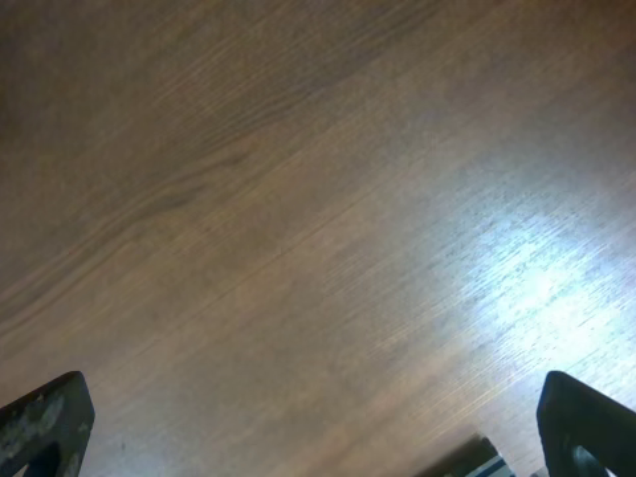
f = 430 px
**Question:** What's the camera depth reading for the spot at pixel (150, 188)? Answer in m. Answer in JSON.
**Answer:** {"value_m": 0.315}

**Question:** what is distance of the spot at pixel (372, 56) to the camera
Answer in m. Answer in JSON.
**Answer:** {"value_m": 0.306}

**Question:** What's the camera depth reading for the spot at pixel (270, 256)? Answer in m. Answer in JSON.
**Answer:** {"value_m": 0.332}

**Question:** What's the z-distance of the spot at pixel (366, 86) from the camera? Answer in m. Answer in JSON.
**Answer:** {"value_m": 0.310}

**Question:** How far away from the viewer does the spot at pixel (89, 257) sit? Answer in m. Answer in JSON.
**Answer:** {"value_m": 0.322}

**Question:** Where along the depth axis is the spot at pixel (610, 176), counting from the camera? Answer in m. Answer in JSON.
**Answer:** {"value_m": 0.336}

